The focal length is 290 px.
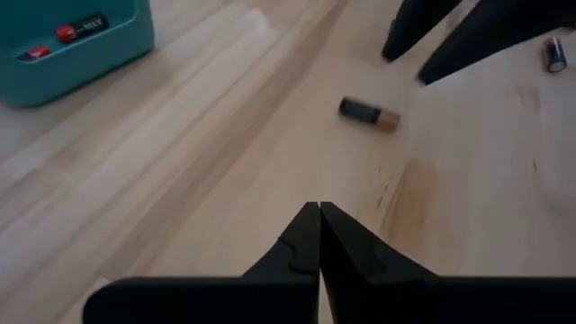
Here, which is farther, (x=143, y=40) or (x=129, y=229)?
(x=143, y=40)

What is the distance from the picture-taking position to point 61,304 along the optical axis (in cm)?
14.9

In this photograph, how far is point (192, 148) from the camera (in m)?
0.215

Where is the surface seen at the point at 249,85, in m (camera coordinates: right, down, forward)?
(-0.036, -0.072, 0.262)

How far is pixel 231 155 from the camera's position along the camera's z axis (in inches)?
8.37

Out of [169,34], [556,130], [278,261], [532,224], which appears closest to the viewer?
[278,261]

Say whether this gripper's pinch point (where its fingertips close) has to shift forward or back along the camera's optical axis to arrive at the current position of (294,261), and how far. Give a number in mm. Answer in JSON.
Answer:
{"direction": "back", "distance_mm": 47}

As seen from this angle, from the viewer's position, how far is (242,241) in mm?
173

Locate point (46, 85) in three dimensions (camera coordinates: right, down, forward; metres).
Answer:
(-0.190, -0.062, 0.225)

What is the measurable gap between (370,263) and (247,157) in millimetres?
160

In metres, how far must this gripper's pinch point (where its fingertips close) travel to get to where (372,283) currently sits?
0.055

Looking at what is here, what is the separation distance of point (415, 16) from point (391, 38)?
0.019 m

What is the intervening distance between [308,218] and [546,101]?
299 mm

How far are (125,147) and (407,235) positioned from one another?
20.4 centimetres

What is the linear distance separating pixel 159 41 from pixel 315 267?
31.4cm

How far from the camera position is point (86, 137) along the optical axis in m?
0.217

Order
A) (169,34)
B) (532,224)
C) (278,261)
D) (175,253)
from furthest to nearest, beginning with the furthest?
1. (169,34)
2. (532,224)
3. (175,253)
4. (278,261)

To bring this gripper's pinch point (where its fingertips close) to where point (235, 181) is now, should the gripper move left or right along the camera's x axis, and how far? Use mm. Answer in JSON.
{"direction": "left", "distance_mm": 47}

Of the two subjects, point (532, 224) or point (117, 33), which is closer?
point (532, 224)

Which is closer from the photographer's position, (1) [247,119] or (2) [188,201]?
(2) [188,201]

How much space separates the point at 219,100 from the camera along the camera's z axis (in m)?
0.248

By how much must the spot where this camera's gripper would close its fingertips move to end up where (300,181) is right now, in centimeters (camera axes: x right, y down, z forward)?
(-0.3, -0.8, 9.1)

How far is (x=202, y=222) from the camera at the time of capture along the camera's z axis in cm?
17.9

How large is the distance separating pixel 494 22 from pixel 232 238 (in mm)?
190

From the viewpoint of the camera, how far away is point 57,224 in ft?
0.574

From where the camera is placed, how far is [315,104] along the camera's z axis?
249 mm

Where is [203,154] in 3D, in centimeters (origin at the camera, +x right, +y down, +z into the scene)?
(-6.3, -0.8, 21.2)
